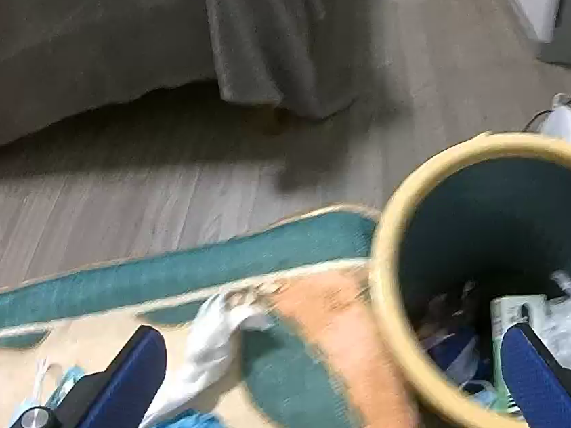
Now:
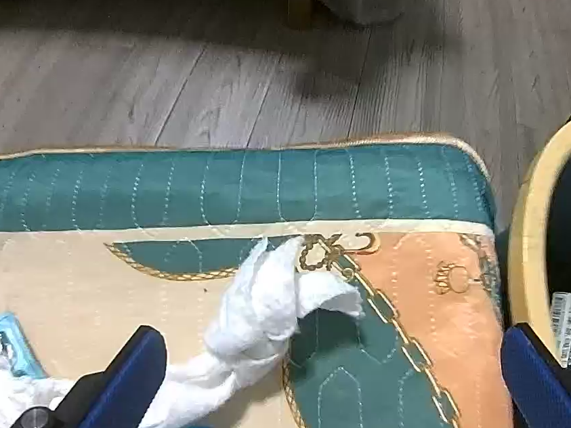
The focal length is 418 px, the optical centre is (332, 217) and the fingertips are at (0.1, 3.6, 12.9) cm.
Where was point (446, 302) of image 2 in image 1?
[335, 314]
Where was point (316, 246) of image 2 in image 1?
[249, 293]
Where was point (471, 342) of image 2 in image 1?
[353, 338]
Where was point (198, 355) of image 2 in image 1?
[183, 364]
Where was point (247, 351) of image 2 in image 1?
[205, 357]
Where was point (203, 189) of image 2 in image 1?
[181, 273]
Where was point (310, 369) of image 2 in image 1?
[251, 368]
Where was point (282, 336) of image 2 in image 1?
[221, 345]
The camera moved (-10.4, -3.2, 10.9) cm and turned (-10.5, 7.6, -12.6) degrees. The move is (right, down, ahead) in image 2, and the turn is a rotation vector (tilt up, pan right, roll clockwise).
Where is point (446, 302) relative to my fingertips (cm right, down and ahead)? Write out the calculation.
Match in image 1: (335, 314)
Lens distortion: small
With the camera's turn undone = (335, 314) rotated by (10.5, -7.6, 12.6) degrees = (267, 229)
Disparity in x = 267 - 446 = -179 px
Pixels from centre = 267 - 332 = -65 px
Depth = (focal length * move right - pixels from centre * move ahead) / disparity = (418 * (-10.4) - (-65) * 10.9) / (-179) = (-4347.2 - (-708.5)) / (-179) = -3638.7 / (-179) = 20.3 cm
Right of the camera ~ 5.8 cm
Down from the camera ~ 4.3 cm
From the fingertips = (right, down, depth) - fingertips = (5.8, 4.3, 20.3) - (0.1, 3.6, 12.9) = (5.7, 0.7, 7.4) cm
Between the fingers? no
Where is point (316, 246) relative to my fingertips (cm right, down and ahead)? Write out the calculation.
Match in image 1: (249, 293)
Lens distortion: small
With the camera's turn undone = (249, 293) rotated by (10.5, -7.6, 12.6) degrees = (184, 191)
Disparity in x = 184 - 316 = -132 px
Pixels from centre = 184 - 332 = -148 px
Depth = (focal length * move right - pixels from centre * move ahead) / disparity = (418 * (-10.4) - (-148) * 10.9) / (-132) = (-4347.2 - (-1613.2)) / (-132) = -2734 / (-132) = 20.7 cm
Right of the camera = (x - centre x) * depth / focal length = (316 - 332) * 20.7 / 418 = -0.8 cm
Down from the camera = (y - centre y) * depth / focal length = (246 - 217) * 20.7 / 418 = 1.4 cm
From the fingertips = (right, down, depth) - fingertips = (-0.8, 1.4, 20.7) - (0.1, 3.6, 12.9) = (-0.9, -2.2, 7.8) cm
Between the fingers? no
